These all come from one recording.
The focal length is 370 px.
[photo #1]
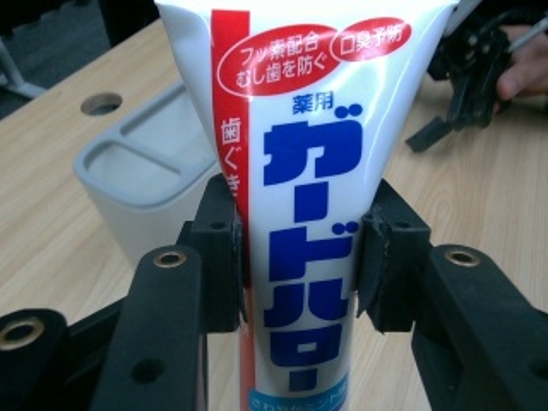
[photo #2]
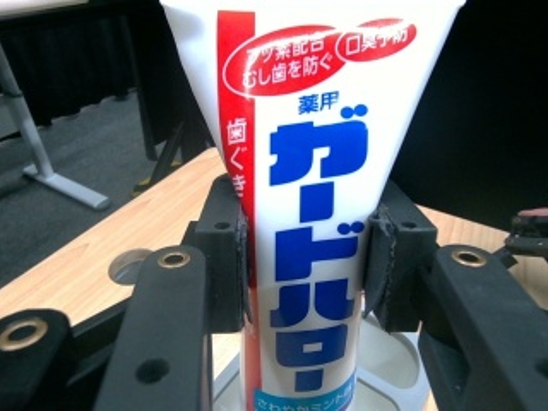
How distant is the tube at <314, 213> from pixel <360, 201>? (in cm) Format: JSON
{"answer_cm": 1.1}
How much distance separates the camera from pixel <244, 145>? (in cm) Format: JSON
{"answer_cm": 8.2}
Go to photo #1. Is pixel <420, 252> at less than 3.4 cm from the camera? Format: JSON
{"answer": false}
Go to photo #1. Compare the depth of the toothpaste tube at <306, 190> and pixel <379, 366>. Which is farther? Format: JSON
{"answer": "pixel <379, 366>"}
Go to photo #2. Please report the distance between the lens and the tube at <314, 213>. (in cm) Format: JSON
{"answer_cm": 8.8}
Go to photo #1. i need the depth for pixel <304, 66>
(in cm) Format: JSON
{"answer_cm": 7.5}
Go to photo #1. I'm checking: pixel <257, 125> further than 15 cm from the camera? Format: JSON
{"answer": false}
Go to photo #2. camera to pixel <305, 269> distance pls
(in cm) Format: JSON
{"answer_cm": 9.4}
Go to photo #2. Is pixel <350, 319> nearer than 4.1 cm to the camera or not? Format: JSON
{"answer": false}
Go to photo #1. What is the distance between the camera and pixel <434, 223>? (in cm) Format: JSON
{"answer_cm": 33.2}
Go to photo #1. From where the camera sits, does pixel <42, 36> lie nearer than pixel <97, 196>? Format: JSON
{"answer": false}
